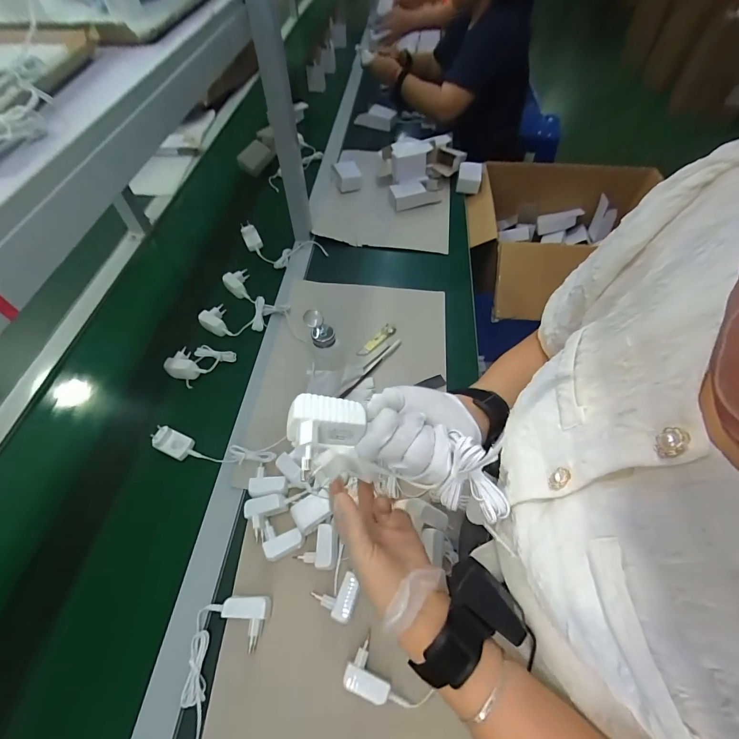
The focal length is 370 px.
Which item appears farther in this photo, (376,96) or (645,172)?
(376,96)

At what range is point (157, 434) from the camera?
2.017ft

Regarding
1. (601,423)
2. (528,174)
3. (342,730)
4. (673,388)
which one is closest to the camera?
(673,388)

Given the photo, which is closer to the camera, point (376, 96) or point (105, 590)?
point (105, 590)

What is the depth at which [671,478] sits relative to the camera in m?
0.193

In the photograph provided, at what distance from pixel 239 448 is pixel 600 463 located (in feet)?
1.692

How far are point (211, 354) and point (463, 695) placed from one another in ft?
2.179

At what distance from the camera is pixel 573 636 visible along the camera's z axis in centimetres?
22.6

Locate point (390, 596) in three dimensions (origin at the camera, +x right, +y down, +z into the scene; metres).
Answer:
(0.018, 0.194, 0.313)

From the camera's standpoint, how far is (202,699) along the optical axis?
0.455 metres

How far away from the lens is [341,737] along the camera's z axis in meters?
0.455

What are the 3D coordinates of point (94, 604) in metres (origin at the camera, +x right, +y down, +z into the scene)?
(-0.382, 0.327, 0.507)

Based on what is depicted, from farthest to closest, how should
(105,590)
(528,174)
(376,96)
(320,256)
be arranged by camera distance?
(376,96)
(528,174)
(320,256)
(105,590)

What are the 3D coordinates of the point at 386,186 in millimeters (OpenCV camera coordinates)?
(50, -545, 1087)

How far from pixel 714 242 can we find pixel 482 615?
316 mm

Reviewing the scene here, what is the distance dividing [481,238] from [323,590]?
3.508 feet

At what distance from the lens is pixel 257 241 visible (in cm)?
93.3

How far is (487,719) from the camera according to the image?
0.278 m

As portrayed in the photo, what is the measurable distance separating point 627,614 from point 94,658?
62.4 cm

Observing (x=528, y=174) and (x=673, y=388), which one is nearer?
(x=673, y=388)

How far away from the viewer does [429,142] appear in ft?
3.562

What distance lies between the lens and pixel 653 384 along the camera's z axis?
0.214 m

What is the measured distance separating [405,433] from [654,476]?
0.162 m
